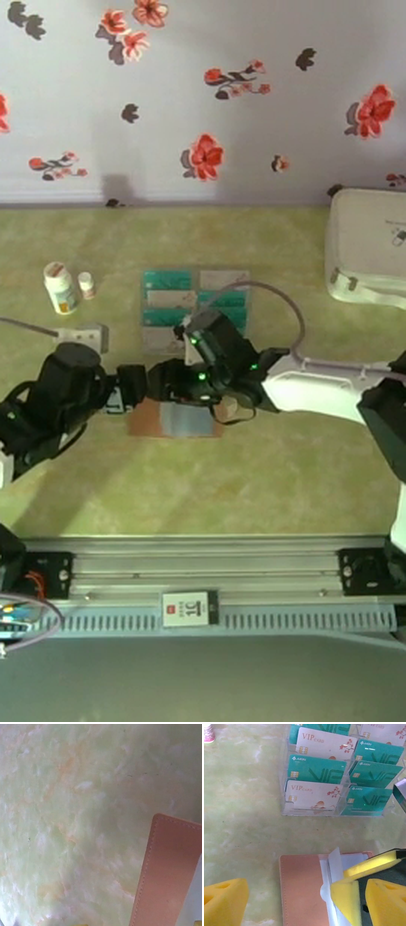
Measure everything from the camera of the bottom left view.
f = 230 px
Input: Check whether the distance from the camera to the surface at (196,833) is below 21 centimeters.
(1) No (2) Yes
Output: 2
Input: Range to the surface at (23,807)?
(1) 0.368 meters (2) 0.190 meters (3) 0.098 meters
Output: 1
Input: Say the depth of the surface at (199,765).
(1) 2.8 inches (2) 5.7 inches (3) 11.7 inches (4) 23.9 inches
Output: 2
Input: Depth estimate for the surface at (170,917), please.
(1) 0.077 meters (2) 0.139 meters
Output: 2
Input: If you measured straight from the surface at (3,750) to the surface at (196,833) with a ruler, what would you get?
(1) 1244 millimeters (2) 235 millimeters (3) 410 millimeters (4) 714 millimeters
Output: 3
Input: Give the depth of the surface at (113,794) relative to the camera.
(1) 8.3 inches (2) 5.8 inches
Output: 1
